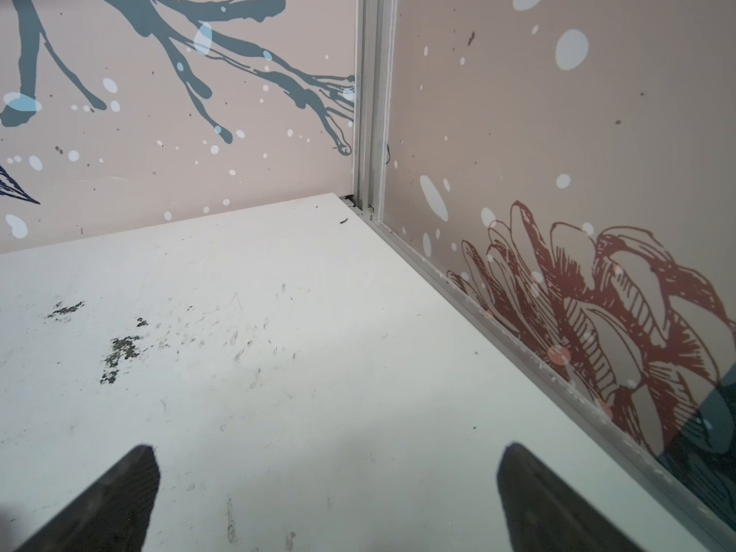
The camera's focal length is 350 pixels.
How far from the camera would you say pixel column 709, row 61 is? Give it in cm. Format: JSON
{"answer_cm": 19.5}
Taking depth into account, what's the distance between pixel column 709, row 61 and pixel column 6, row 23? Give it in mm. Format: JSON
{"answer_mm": 550}
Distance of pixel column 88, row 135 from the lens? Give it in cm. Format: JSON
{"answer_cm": 36.3}
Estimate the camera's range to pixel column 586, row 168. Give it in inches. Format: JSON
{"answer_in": 10.4}
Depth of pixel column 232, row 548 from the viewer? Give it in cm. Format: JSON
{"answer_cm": 17.4}
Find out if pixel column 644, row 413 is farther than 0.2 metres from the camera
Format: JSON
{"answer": true}
